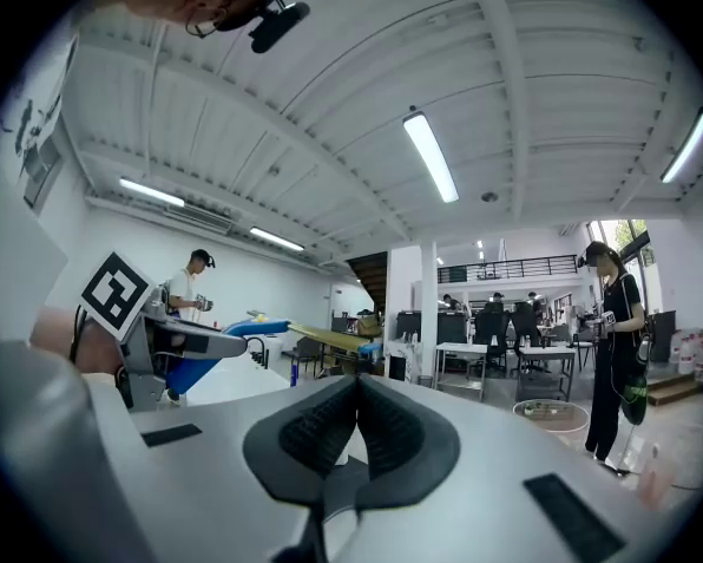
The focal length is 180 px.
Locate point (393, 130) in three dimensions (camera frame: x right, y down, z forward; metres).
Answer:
(0.434, -1.619, 1.555)

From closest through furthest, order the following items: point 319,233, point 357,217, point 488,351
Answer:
point 488,351
point 357,217
point 319,233

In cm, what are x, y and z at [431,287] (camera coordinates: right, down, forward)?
(146.2, 10.5, 310.3)

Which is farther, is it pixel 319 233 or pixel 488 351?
pixel 319 233

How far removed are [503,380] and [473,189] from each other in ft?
10.066

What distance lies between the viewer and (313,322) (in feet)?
19.930

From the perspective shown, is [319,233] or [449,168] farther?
[319,233]

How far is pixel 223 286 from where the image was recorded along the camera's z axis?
4163mm

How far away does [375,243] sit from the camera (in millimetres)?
4162

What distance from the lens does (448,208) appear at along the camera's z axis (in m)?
2.721

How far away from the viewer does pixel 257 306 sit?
4.774 meters

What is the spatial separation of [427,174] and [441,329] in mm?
2665

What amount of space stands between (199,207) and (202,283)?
6.168 feet

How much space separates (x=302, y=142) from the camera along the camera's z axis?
5.379 feet

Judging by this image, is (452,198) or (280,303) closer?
(452,198)

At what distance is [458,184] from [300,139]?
2158 millimetres

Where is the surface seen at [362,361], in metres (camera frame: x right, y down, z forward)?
(0.233, 1.708, 3.589)

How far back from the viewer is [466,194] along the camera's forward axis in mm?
2298

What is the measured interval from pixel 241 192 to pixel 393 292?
366.8 centimetres

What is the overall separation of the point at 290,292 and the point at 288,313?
2.236ft

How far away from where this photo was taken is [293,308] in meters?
5.585

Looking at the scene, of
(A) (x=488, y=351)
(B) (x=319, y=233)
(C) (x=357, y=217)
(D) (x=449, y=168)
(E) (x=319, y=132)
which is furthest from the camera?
(B) (x=319, y=233)

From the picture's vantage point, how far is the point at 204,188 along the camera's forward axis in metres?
2.316
